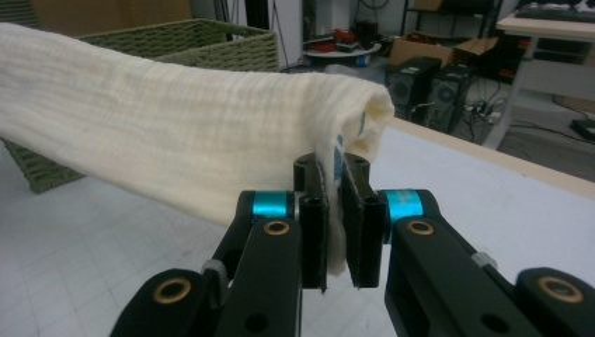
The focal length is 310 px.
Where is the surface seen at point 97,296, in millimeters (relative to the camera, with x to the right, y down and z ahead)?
(-159, 102, 242)

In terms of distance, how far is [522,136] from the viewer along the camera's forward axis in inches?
65.42

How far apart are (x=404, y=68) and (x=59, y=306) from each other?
5.732 ft

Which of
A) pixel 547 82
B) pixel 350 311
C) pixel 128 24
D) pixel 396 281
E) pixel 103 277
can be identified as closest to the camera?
pixel 396 281

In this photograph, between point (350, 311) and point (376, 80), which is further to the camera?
point (376, 80)

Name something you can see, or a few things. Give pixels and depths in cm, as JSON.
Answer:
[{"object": "basket", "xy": [204, 38], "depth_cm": 65.4}]

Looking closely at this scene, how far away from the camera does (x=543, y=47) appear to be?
151.0 cm

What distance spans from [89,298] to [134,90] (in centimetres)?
18.3

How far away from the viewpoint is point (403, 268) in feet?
0.216

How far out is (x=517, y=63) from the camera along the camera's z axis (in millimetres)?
2268

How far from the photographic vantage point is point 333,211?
93 mm

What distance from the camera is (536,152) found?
1.527m

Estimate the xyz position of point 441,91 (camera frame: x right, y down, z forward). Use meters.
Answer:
(0.764, -0.407, 1.597)

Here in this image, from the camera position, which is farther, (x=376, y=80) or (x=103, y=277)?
(x=376, y=80)

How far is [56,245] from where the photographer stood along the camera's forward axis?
11.39 inches

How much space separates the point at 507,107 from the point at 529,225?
5.314ft

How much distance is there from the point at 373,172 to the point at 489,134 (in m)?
1.536

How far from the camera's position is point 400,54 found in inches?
99.08
